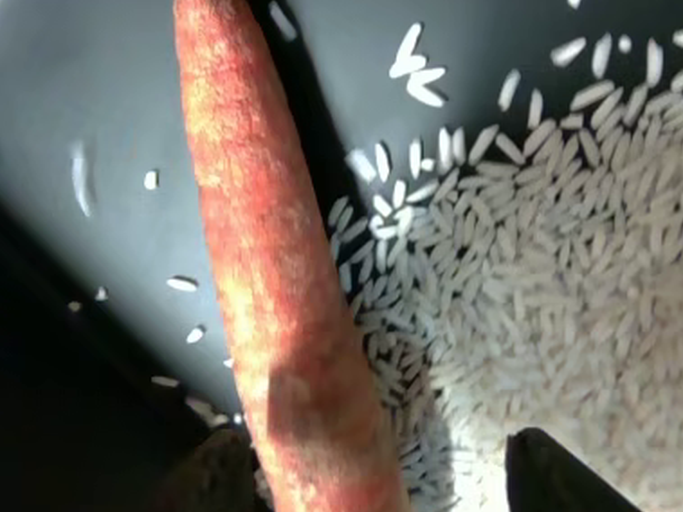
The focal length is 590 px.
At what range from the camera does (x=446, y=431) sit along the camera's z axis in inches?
4.90

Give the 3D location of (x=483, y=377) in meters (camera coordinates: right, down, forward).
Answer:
(0.029, 0.025, 0.118)

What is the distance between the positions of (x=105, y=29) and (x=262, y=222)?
0.052m

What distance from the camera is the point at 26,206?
5.29 inches

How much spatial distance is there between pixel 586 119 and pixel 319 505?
0.261 feet

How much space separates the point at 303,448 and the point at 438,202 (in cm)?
4.9

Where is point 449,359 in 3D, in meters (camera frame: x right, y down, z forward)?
(0.022, 0.021, 0.118)

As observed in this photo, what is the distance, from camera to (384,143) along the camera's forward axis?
0.107m

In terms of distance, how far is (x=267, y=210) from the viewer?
0.322 feet

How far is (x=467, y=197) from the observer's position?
0.348 ft

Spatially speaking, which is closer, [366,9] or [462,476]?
[366,9]

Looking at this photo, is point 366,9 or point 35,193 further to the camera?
point 35,193

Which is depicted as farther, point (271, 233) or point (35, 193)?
point (35, 193)

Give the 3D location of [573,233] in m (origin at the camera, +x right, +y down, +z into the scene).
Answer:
(0.042, -0.004, 0.103)

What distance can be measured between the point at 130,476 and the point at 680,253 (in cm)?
12.2

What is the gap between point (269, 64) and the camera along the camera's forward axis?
9.7 cm

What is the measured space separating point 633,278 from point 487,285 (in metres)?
0.026

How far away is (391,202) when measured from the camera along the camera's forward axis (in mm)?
110

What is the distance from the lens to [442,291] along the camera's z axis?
11.4 centimetres

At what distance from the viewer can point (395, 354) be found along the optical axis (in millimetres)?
121

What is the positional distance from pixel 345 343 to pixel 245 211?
2.8 centimetres
